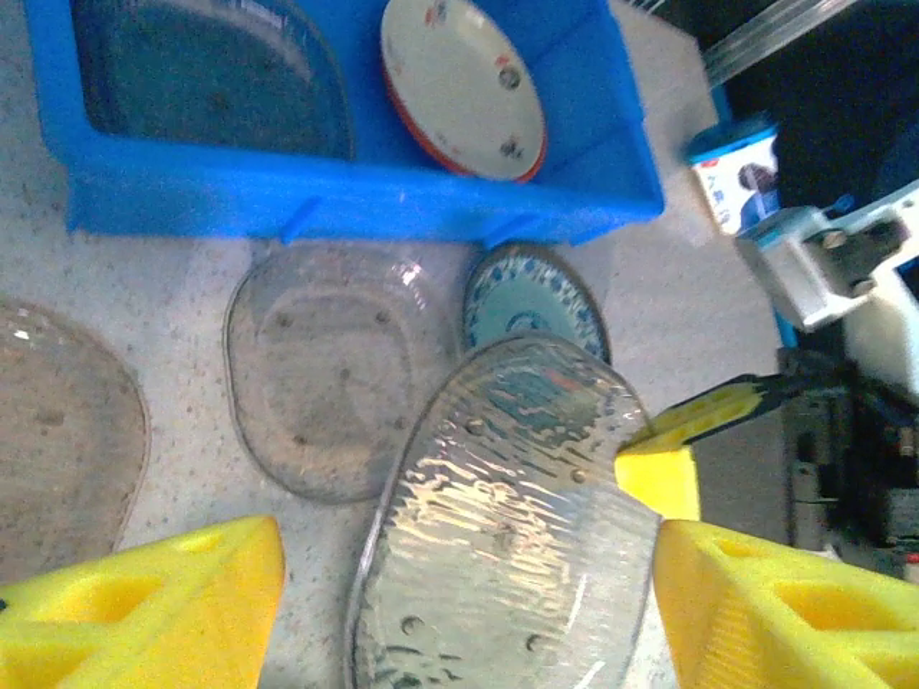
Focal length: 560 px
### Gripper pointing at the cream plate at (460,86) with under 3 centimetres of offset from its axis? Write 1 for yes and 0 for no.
0

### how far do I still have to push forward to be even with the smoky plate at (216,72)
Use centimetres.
Approximately 27.3 centimetres.

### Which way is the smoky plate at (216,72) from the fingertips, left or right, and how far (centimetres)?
14.2 centimetres left or so.

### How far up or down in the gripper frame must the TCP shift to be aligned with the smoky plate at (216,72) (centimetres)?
Shift 6.7 centimetres up to line up.

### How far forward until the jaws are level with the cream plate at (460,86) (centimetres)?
39.6 centimetres along the approach axis.

